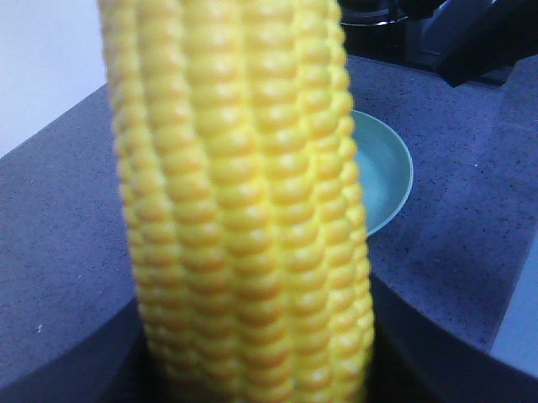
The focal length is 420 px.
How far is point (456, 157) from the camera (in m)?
0.423
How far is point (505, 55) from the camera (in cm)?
21.7
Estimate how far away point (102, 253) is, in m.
0.417
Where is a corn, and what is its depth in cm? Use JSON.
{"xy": [232, 102], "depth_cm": 7.0}
